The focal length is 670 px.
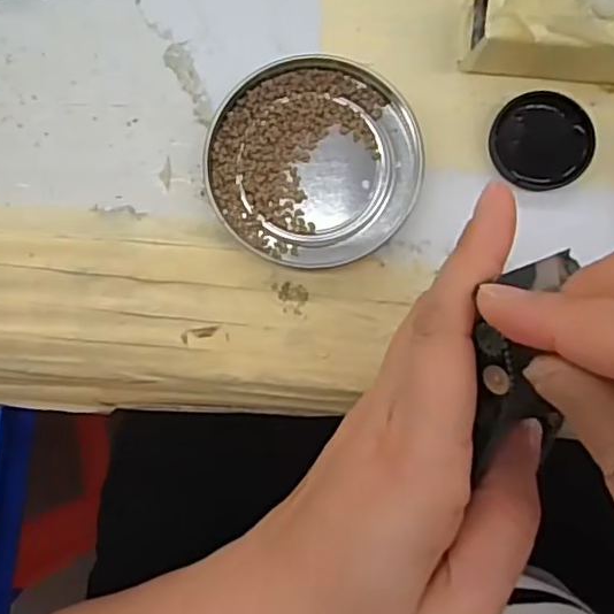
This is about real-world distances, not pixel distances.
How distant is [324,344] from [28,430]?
32.1 centimetres

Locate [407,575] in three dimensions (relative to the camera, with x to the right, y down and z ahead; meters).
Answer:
(0.025, 0.067, 0.182)

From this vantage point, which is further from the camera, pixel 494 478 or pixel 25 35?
pixel 25 35

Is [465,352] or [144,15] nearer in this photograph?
[465,352]

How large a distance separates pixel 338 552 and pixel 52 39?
0.22 metres

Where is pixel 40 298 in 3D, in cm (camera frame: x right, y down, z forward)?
(-10.1, -0.3, 24.7)

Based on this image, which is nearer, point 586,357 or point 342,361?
point 586,357

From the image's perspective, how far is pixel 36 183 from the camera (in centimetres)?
25.7

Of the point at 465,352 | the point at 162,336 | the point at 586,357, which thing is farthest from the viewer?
the point at 162,336

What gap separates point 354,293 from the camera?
257 mm

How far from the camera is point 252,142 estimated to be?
0.25 meters

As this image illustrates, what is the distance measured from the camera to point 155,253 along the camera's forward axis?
0.25 meters

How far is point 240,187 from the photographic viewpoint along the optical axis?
255 mm

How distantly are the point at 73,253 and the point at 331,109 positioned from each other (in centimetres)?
11.4

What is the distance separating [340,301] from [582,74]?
0.12 m

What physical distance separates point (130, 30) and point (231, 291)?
0.11 meters

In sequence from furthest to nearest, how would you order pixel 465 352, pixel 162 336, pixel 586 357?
pixel 162 336, pixel 465 352, pixel 586 357

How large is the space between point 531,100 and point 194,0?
0.14 meters

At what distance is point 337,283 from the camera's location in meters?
0.26

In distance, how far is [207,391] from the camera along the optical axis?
25.6 cm

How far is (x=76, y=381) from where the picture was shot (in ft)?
0.83

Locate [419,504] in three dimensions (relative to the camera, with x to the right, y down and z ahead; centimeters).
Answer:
(2.8, 4.9, 18.1)

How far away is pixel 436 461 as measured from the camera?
18.1 cm
